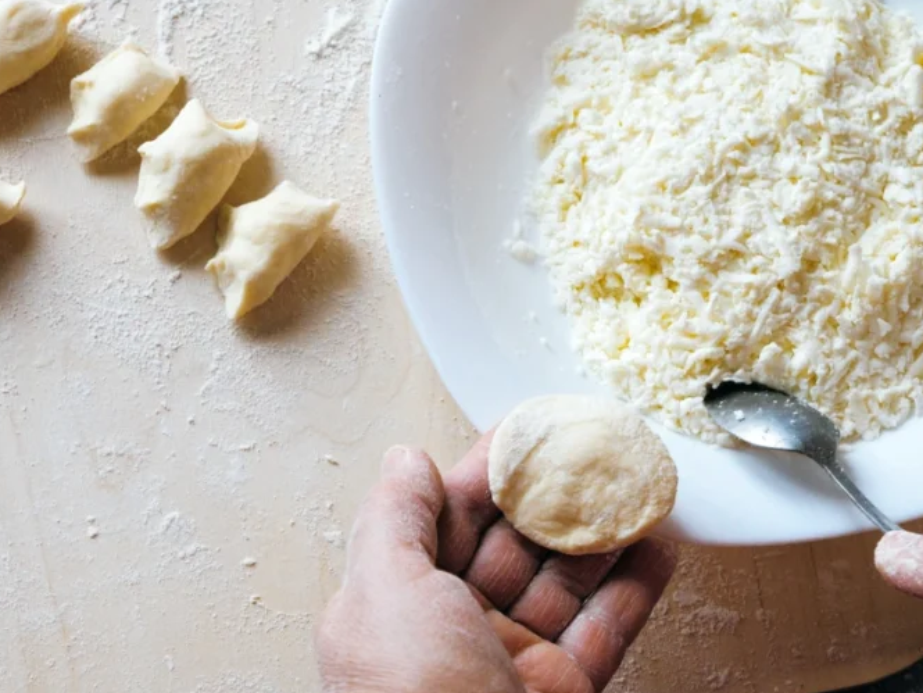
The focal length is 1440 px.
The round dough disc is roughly 61 millimeters across.
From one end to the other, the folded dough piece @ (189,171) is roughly 50 millimeters.
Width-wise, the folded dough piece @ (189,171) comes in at 33 millimeters.
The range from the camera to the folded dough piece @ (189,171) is 508 millimeters.
